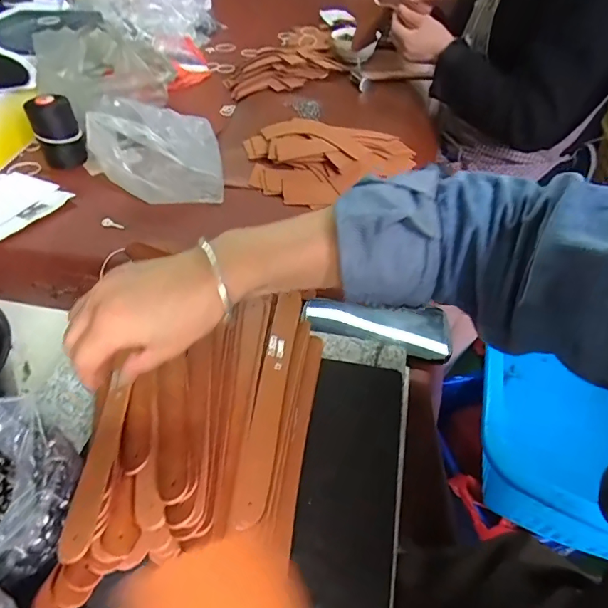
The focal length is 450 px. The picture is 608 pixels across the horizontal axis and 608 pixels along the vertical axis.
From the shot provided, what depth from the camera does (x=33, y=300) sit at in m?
0.569

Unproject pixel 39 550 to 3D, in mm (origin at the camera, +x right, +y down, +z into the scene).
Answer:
(-152, 142, 261)

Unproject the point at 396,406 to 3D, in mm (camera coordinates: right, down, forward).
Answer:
(75, 83, 366)

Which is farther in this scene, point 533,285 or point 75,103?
point 75,103

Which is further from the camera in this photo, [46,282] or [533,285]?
[46,282]

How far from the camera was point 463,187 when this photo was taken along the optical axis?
29.5 centimetres

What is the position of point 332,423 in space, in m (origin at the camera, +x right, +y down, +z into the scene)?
(0.022, 0.093, 0.354)

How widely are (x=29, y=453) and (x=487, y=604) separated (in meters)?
0.345

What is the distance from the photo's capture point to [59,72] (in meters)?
0.781

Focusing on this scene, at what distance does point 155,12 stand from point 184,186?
638mm

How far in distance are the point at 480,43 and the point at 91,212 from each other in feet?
2.364

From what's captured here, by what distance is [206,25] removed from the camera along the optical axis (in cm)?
136.4

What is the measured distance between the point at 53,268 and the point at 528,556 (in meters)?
0.636

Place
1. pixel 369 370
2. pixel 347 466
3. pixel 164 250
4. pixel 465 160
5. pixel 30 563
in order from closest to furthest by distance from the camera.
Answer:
pixel 30 563
pixel 347 466
pixel 369 370
pixel 164 250
pixel 465 160

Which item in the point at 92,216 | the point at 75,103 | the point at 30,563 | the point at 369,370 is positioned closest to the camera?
the point at 30,563

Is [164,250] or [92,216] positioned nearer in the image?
[164,250]

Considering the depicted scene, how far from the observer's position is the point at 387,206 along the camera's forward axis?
27.8cm

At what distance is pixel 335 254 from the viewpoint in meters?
0.292

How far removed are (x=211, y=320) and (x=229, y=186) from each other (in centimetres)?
49.7

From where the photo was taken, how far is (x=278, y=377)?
35.8 cm

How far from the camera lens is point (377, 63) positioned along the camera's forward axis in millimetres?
1203

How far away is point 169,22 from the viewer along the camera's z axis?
1112 millimetres

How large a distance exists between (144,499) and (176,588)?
15.0cm
